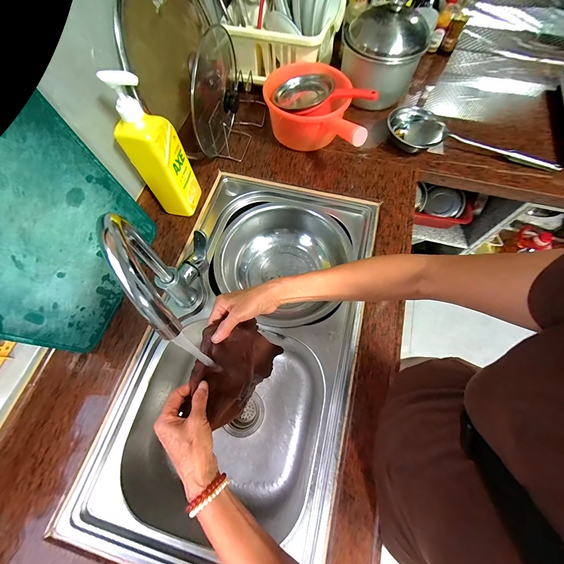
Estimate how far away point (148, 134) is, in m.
0.462
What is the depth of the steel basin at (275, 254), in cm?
64.8
